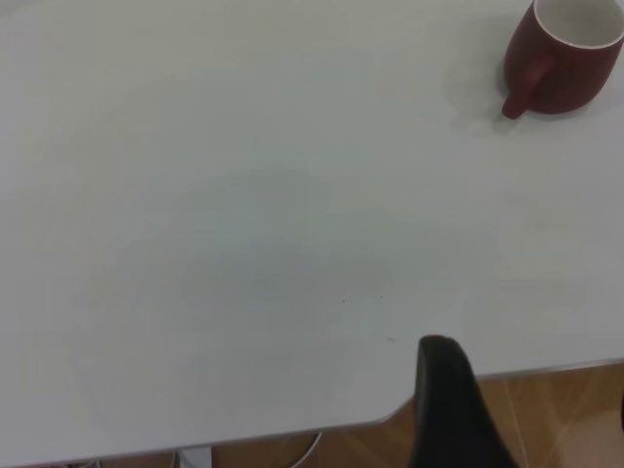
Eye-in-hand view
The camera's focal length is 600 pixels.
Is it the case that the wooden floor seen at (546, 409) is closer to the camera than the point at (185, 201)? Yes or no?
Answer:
No.
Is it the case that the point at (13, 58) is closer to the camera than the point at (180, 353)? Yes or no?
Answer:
No.
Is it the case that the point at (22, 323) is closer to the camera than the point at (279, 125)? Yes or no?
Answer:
Yes.
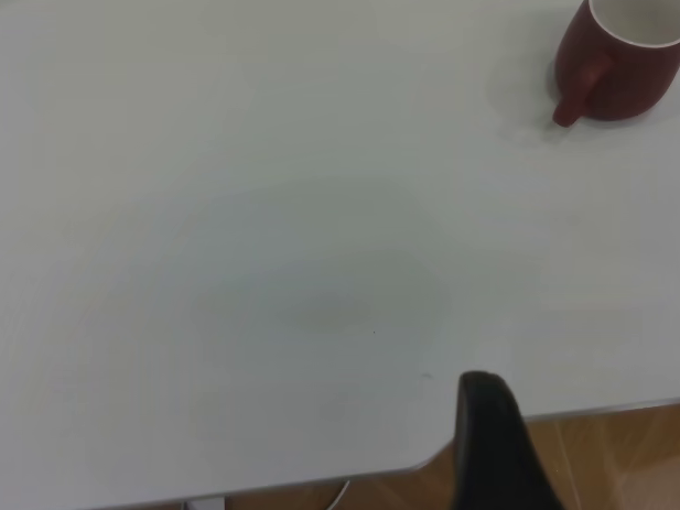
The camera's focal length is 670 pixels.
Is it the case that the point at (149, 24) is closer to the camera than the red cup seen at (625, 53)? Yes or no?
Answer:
No.
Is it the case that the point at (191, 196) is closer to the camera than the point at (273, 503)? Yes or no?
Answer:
Yes.
